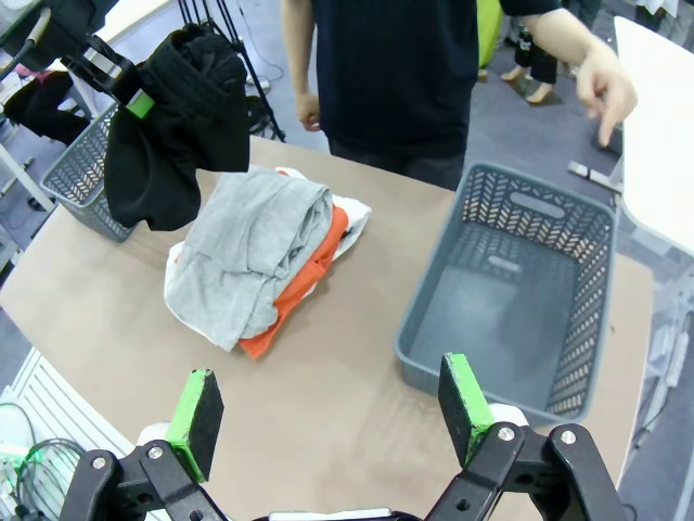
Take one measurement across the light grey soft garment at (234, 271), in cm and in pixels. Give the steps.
Physical span ≈ 23.8 cm
Endpoints: (201, 330), (289, 178)
Span in pixels = √((289 − 201)² + (330 − 178)²) = 176 px
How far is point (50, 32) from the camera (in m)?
0.17
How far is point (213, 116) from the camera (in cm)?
32.2
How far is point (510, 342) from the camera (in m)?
0.51
